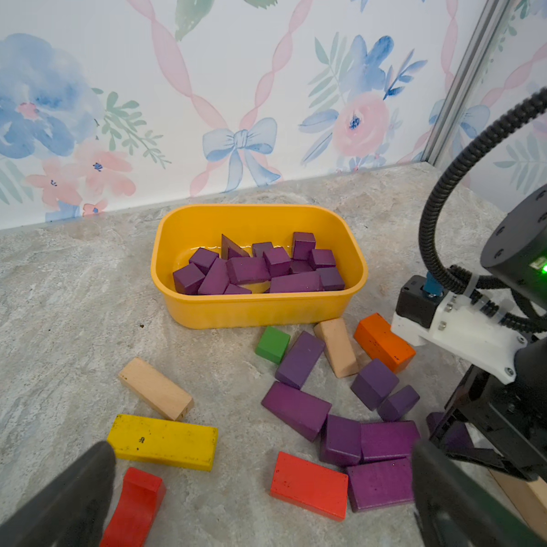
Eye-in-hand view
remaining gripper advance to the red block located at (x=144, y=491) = 7 centimetres.
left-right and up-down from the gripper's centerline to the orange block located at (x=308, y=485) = Right: 4 centimetres and down: 16 centimetres.
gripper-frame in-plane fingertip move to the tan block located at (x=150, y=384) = Left: 11 centimetres and down: 13 centimetres.
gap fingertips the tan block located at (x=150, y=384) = 23 centimetres.
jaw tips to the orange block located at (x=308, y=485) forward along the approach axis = 9 centimetres.
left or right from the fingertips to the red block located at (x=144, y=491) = Left.
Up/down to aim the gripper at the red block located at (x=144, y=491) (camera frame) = Down.
